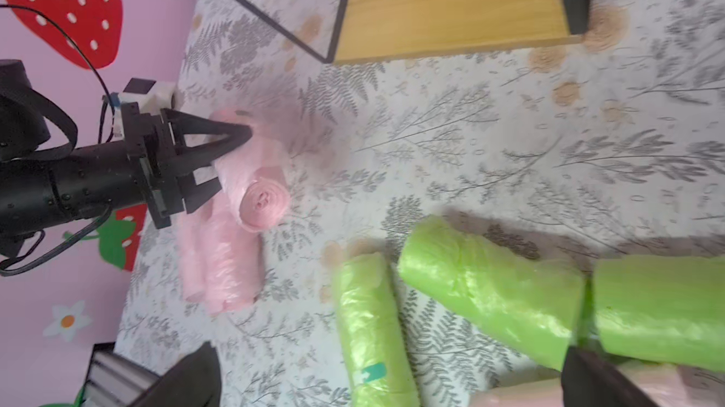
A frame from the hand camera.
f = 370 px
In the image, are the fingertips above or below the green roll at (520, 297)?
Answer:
below
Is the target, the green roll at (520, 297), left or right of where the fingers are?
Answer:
right
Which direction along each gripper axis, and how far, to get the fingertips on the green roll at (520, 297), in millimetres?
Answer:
85 right / 90 down / 117 forward
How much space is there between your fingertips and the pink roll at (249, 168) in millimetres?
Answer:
274
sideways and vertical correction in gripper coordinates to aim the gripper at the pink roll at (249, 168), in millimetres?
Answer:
127 left / 63 down
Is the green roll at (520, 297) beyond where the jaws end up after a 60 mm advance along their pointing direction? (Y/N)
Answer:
Y
